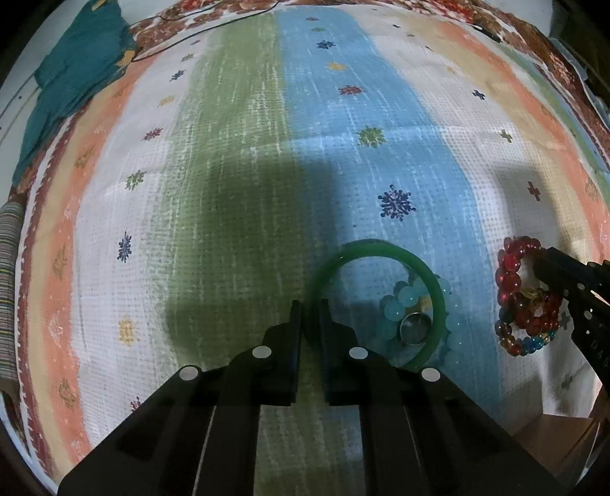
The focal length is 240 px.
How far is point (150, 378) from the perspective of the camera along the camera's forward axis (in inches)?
4.18

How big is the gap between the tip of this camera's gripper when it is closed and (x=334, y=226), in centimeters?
5.2

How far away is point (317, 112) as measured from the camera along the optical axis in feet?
0.526

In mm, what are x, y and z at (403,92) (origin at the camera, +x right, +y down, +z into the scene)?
(86, -143, 163)

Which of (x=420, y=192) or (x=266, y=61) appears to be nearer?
(x=420, y=192)

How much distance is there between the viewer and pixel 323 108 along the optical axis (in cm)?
16.1

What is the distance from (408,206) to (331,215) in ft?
0.158

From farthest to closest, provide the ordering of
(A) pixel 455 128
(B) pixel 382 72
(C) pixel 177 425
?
(B) pixel 382 72, (A) pixel 455 128, (C) pixel 177 425

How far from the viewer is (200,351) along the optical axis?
112 millimetres

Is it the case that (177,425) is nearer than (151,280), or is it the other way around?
(177,425)

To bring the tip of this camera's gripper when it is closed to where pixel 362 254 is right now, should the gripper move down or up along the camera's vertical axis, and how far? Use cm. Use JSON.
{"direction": "up", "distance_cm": 3.3}

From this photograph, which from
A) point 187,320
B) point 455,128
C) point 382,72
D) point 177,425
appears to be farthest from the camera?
point 382,72

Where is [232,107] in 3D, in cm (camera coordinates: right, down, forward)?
(-6.7, -12.7, 16.9)

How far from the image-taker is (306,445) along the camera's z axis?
94 mm

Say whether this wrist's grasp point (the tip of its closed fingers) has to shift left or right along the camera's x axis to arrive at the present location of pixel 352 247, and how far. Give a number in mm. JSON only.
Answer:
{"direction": "right", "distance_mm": 24}

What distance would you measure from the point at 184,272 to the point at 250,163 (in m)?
0.084

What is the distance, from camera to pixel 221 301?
0.121 metres

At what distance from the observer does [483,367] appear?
10.3 centimetres

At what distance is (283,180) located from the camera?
0.144 m

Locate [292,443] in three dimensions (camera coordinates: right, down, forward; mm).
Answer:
(-9, 102, 94)

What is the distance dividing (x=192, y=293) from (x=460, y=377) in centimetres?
16.7

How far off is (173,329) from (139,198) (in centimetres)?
10.6

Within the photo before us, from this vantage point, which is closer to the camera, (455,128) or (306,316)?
(306,316)

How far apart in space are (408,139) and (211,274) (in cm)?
16.2

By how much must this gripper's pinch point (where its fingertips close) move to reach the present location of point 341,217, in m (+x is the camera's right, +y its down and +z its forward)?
(0.019, -0.055, 0.004)

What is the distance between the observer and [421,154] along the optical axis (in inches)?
5.61

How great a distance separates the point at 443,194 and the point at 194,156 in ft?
0.595
